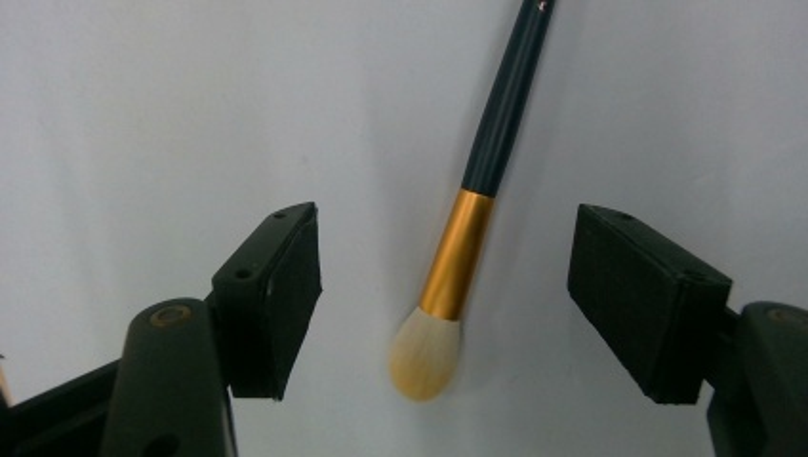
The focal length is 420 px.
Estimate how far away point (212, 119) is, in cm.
15.9
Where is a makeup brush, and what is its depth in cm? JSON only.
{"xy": [425, 351], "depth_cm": 15.1}
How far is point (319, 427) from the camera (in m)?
0.176
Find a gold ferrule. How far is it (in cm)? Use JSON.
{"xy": [450, 278], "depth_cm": 14.8}
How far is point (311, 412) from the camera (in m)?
0.176
